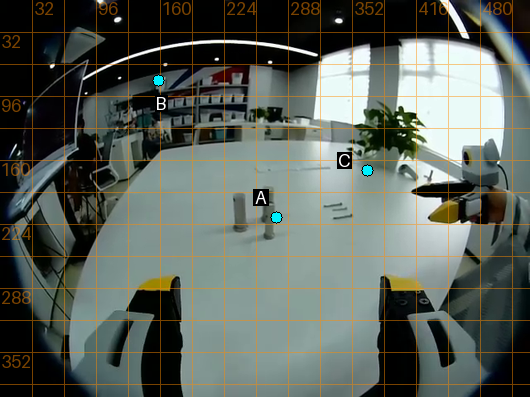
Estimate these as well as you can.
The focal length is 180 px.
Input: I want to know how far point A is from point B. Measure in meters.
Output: 5.90 meters
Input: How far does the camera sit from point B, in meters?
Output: 3.35 meters
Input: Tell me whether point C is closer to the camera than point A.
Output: no
